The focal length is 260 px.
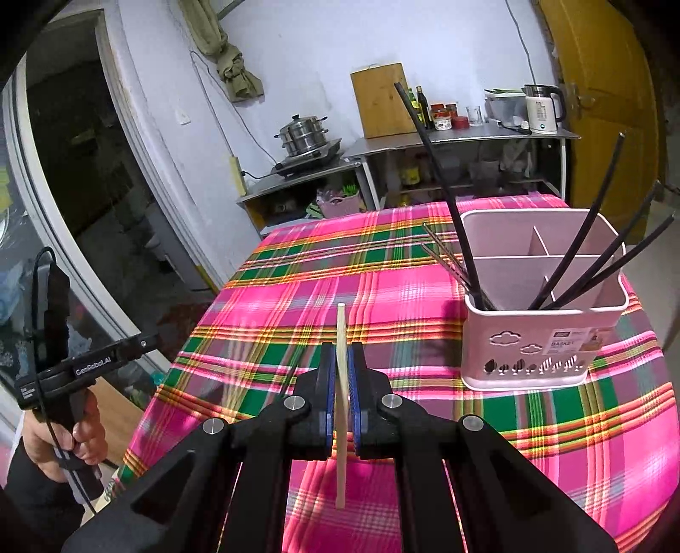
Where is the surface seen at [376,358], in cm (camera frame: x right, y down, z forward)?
(4.4, 8.5, 29.4)

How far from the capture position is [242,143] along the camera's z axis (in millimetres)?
1377

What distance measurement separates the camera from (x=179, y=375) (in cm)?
37.1

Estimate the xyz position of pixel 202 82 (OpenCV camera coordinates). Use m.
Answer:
(-0.792, -1.185, 1.021)

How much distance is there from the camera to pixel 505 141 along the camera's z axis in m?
1.067

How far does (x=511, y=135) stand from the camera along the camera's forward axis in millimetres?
816

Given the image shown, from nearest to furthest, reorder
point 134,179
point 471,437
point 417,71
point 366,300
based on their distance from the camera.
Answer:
point 471,437 → point 366,300 → point 417,71 → point 134,179

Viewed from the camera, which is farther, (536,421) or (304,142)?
(304,142)

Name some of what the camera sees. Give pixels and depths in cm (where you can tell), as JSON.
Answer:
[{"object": "pale wooden chopstick", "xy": [341, 383]}, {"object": "pink utensil basket", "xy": [540, 340], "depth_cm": 15.5}]

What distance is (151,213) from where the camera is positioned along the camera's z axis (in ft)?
5.182

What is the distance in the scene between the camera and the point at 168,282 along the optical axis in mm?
2635

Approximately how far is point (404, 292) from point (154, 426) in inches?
17.64

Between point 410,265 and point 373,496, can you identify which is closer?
point 373,496

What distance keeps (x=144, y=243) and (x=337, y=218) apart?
120.79 inches

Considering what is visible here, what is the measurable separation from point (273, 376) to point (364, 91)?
1.555 m

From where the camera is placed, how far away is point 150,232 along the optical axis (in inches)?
99.48

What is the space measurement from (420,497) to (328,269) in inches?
17.00

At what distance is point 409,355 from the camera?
0.279m
